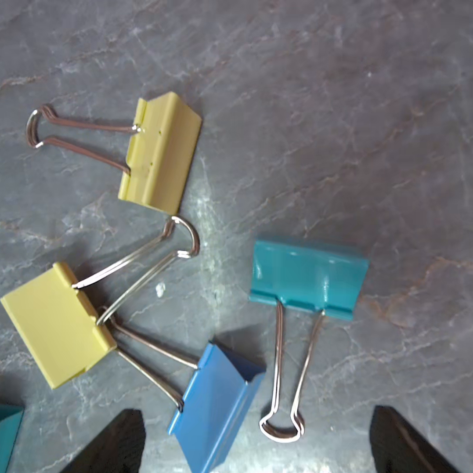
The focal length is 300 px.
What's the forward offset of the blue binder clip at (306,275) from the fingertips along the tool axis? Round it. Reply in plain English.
6 cm along the approach axis.
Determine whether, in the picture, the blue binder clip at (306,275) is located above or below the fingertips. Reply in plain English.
In the picture, the blue binder clip at (306,275) is above the fingertips.
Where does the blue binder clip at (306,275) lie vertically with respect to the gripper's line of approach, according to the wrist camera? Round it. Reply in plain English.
2 cm up in the wrist view.
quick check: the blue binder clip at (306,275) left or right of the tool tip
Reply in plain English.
Right.
